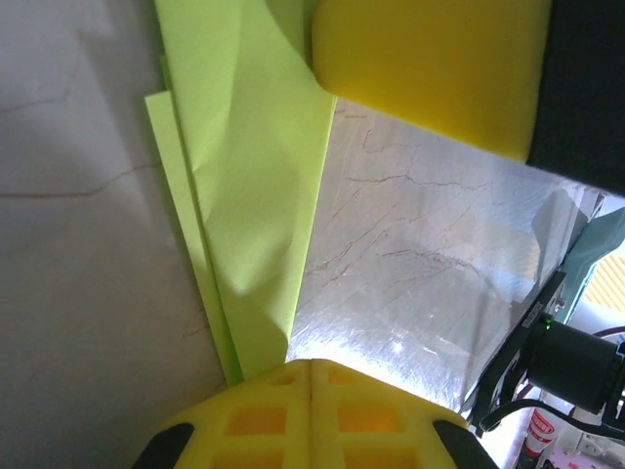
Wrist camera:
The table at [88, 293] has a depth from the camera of 5.5 centimeters.
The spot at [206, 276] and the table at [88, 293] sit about 2.0 centimeters from each other.
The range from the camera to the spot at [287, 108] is 7.0 centimeters.
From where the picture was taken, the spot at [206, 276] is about 6.9 centimeters away.
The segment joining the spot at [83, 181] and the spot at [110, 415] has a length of 4.0 centimeters.
